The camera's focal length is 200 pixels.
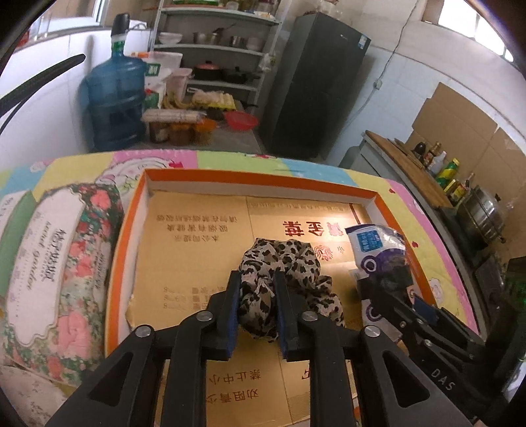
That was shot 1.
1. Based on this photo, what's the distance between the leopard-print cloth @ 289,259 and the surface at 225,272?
About 55 millimeters.
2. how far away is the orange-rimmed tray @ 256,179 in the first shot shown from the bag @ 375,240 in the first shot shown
About 129 millimeters.
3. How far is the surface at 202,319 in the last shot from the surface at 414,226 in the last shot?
About 389 millimeters.
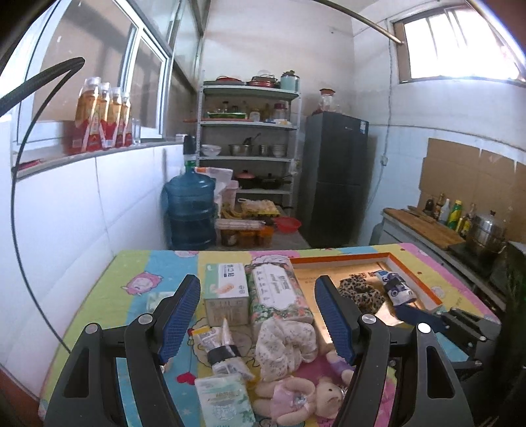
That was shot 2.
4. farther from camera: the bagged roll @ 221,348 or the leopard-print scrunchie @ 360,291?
The leopard-print scrunchie.
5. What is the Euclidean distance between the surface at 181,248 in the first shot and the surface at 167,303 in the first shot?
About 49 millimeters.
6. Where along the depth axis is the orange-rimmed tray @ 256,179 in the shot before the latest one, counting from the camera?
About 205 millimeters.
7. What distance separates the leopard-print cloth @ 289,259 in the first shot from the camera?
About 136 millimeters.
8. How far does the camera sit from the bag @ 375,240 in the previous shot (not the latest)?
About 157 millimeters.
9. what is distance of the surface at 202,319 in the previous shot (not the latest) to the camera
About 72 millimeters.
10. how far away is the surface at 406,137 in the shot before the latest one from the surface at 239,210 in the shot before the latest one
About 1616 millimeters.
